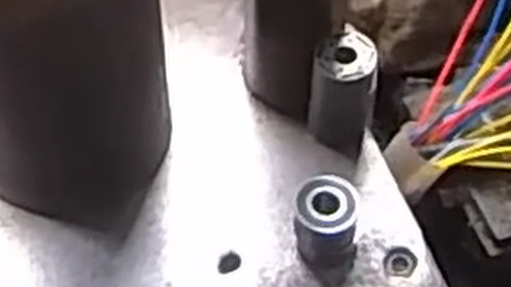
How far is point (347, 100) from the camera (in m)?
0.65
